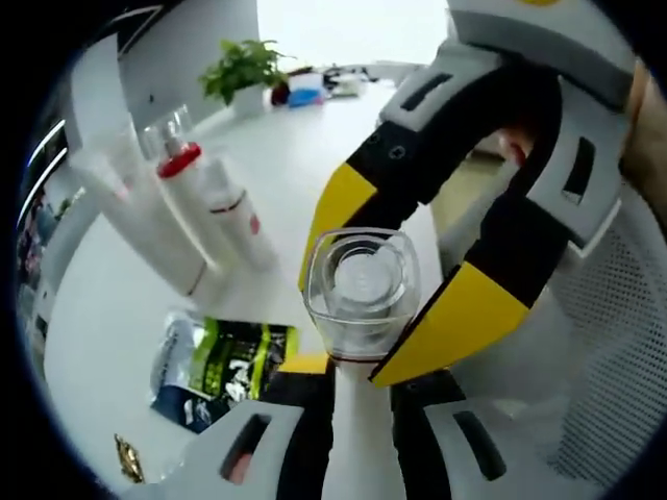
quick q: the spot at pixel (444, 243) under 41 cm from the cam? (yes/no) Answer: yes
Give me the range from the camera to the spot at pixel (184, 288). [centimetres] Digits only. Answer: 14.8
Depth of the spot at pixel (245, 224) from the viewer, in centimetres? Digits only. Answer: 15.8
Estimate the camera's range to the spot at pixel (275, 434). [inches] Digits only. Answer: 1.8
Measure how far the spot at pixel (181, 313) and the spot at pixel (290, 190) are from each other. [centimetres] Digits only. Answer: 21.1
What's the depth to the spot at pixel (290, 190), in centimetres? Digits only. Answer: 28.9
